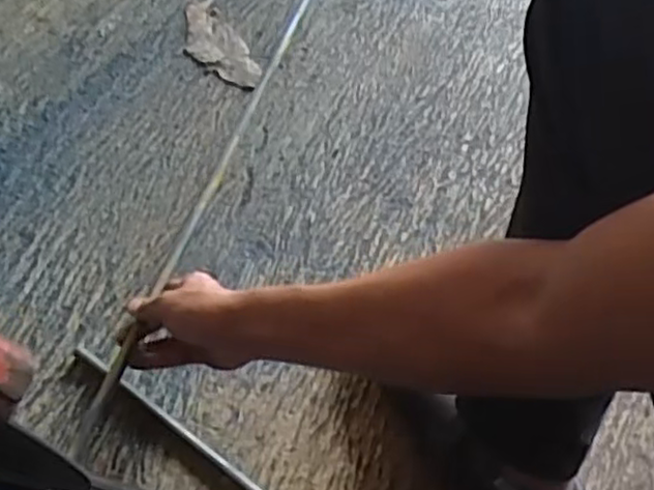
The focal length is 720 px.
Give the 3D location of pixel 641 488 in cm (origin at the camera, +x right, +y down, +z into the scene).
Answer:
(28.7, 22.3, 67.2)

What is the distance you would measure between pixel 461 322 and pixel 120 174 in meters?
0.48

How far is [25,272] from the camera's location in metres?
0.71

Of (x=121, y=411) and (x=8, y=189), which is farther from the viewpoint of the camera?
(x=8, y=189)

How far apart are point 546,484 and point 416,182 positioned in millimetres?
365

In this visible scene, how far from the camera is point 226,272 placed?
72.7 cm

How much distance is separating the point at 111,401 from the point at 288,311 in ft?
0.80

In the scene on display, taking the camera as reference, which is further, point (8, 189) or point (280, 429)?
point (8, 189)

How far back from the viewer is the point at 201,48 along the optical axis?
2.871 feet

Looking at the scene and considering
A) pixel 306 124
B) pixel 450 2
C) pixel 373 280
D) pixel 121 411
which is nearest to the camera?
pixel 373 280

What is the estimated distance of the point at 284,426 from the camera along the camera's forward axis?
2.171ft

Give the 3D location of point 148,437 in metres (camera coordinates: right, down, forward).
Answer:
(-0.159, 0.171, 0.640)

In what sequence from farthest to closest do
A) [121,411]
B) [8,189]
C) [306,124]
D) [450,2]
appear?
[450,2], [306,124], [8,189], [121,411]

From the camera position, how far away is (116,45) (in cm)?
86.4

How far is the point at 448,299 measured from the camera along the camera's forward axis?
0.43 metres

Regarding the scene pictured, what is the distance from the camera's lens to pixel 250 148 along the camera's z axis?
81.3 centimetres

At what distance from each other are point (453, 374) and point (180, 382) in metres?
0.32

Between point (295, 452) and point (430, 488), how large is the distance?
125mm

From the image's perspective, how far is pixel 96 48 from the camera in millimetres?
863

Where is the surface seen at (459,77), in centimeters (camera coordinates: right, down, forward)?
(16.5, -20.8, 89.6)

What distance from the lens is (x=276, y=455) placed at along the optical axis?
0.65 metres

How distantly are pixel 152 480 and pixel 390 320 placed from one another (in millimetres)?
306

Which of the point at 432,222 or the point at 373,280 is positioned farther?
the point at 432,222
